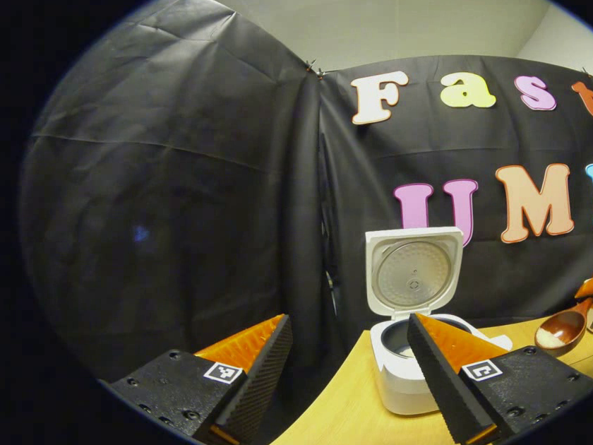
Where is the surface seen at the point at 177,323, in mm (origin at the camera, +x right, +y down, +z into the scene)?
(-259, 229, 378)

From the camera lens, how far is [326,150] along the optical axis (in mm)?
877

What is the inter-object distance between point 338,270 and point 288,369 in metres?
0.49

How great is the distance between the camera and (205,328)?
43.6 centimetres

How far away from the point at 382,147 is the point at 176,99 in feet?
2.46

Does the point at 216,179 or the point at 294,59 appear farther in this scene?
the point at 294,59

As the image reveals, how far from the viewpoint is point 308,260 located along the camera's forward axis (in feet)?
2.56

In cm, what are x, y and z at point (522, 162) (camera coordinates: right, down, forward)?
(74.3, -23.2, 44.3)

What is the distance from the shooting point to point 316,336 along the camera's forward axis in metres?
0.75

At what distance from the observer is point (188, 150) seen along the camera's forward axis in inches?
16.68

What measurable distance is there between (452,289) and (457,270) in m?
0.06

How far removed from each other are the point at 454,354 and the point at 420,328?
0.04 m

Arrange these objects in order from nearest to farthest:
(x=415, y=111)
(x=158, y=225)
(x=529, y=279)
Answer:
(x=158, y=225) → (x=529, y=279) → (x=415, y=111)

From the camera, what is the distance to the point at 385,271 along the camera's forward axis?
0.47 m

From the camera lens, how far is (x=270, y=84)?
0.66 meters

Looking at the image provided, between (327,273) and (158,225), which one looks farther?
(327,273)

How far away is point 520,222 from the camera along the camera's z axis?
0.46m

